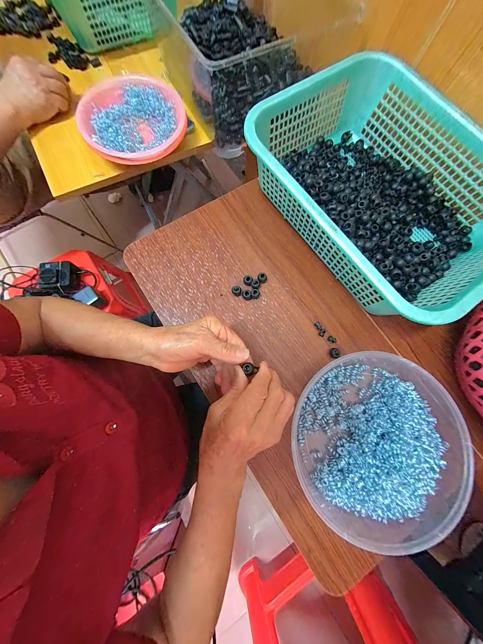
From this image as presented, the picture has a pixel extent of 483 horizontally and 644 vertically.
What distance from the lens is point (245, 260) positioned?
35.8 cm

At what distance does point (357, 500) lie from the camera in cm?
26.1

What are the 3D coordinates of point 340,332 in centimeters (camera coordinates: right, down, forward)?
(16.1, 1.8, 33.4)

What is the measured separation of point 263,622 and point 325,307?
94.2 cm

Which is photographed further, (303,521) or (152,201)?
(152,201)

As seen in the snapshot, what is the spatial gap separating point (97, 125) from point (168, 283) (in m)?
0.353

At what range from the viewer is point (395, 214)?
0.359 m

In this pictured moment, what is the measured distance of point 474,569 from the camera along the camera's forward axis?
1.023 feet

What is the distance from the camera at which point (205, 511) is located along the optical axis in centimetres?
20.6

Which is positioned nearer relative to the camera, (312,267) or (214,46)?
(312,267)

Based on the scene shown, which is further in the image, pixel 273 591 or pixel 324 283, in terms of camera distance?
pixel 273 591

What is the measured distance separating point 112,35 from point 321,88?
559 mm

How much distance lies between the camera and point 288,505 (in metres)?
0.281

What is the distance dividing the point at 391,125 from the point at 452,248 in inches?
10.02

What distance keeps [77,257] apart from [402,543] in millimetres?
928

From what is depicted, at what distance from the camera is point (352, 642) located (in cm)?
72.3

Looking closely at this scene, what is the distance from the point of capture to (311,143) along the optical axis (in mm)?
402

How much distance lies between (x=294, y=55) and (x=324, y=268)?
511mm

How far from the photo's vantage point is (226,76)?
417mm

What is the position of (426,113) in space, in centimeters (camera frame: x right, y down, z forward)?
(30.9, -34.9, 34.4)

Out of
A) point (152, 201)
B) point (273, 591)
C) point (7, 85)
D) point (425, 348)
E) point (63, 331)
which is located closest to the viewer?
point (63, 331)

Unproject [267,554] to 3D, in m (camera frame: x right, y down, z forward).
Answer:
(0.094, 0.824, 0.729)

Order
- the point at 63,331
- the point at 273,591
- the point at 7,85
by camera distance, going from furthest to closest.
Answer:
the point at 273,591 > the point at 7,85 > the point at 63,331
